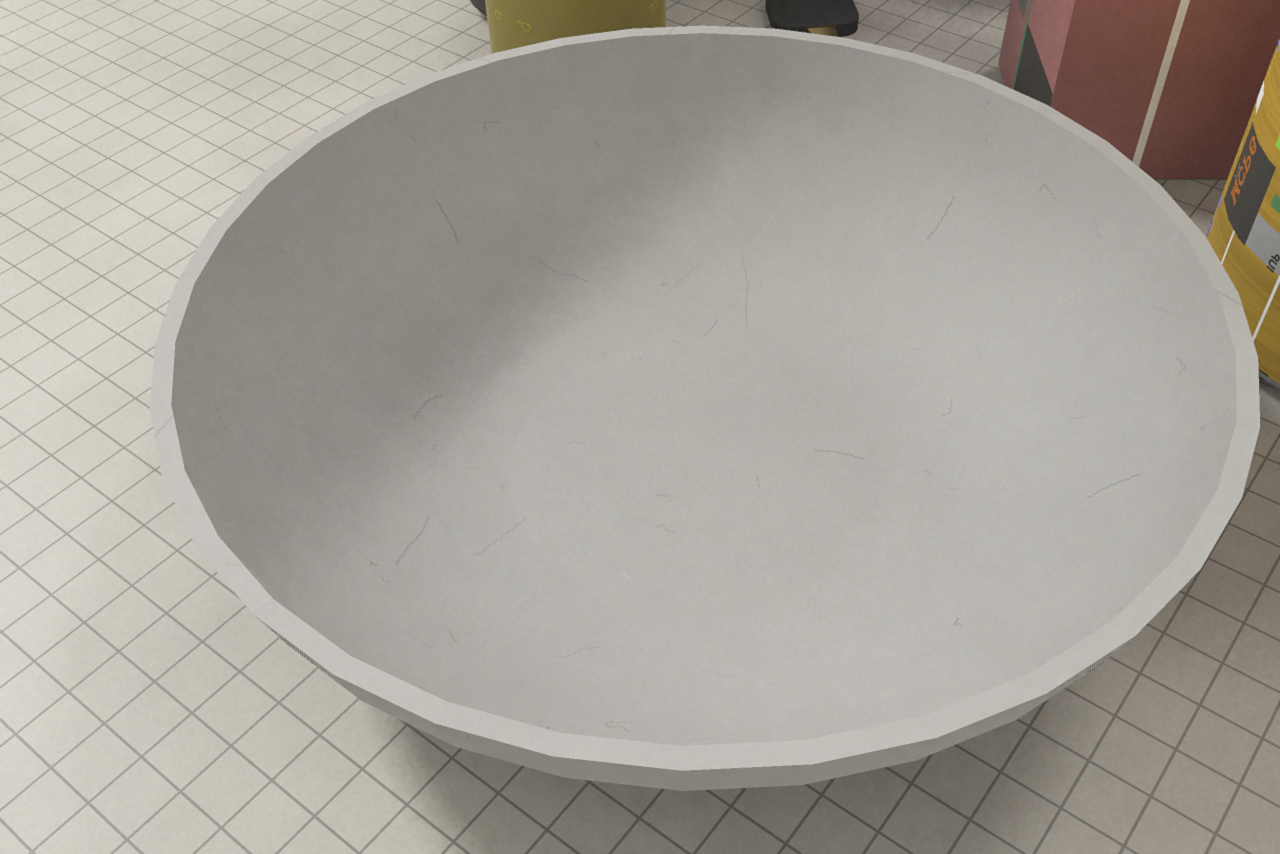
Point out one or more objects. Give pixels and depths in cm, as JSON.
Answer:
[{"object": "bowl", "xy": [705, 404], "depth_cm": 23.2}]

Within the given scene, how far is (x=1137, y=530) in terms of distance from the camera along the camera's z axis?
0.180m

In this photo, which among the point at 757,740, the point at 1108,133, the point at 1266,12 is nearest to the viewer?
the point at 757,740

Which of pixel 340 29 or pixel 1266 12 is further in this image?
pixel 340 29

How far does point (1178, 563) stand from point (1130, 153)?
154 mm

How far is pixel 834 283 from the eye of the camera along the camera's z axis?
24.8cm

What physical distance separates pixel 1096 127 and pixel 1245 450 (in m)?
0.130

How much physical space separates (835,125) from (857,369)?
0.051 m

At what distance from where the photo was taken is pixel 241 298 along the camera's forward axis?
209mm

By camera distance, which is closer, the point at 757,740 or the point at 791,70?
the point at 757,740

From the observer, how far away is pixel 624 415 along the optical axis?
0.231 meters

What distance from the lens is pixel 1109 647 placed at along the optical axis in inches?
5.73

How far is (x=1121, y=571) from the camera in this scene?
0.569ft

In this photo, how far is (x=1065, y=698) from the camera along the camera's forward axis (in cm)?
19.1

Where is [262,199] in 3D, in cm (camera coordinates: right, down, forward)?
(-6.5, -3.9, 21.5)

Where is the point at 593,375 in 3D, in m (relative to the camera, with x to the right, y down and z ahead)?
(-0.009, -0.010, 0.239)

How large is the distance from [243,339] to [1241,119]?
0.213 meters

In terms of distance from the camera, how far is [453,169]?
0.245 metres
